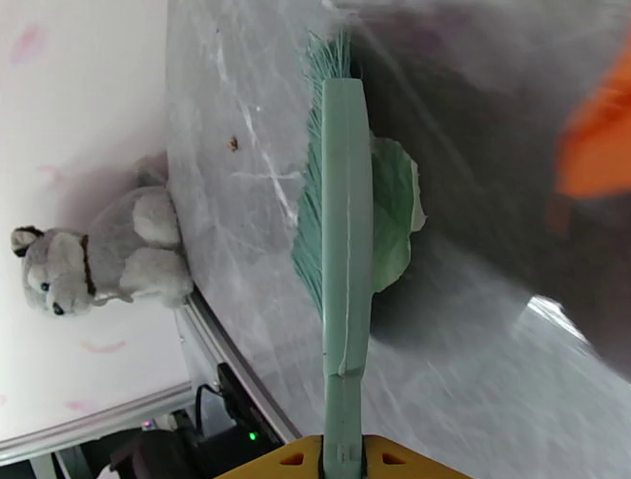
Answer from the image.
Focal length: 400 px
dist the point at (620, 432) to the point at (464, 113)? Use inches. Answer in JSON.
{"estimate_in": 4.2}
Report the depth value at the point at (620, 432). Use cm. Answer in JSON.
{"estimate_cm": 7.9}
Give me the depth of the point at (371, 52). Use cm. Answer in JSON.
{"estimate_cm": 13.3}
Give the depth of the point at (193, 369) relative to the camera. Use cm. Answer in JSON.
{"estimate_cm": 61.7}
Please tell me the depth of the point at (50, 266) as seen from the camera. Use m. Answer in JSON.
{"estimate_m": 0.365}
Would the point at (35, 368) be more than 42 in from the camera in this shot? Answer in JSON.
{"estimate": false}
